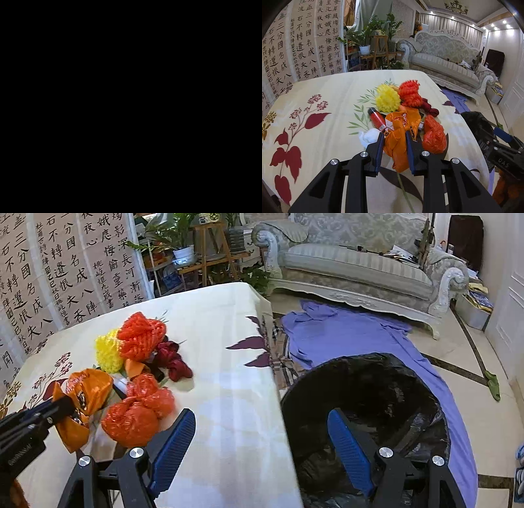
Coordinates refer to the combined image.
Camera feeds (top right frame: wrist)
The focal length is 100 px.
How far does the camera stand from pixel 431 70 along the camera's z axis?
151.5 cm

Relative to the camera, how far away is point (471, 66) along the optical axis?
149.2 cm

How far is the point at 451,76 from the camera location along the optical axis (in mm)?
1372

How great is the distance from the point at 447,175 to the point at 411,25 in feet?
16.750

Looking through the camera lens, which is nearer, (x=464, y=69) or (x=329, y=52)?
(x=329, y=52)

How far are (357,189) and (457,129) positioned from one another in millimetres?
245

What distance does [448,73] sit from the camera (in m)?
1.373

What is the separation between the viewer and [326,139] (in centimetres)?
16.6

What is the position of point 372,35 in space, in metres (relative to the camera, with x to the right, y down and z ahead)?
(-0.305, -1.028, 1.076)

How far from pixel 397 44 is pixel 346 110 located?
1756 mm

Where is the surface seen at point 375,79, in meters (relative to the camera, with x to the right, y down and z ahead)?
(-0.072, -0.118, 0.366)

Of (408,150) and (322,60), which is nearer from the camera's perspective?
(408,150)

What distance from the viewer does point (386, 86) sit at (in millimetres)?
231

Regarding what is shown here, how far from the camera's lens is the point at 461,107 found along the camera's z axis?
1.274 metres

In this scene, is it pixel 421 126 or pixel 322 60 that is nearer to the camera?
pixel 421 126

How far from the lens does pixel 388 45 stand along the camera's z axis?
4.060 feet

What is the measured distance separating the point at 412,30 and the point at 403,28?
0.877m
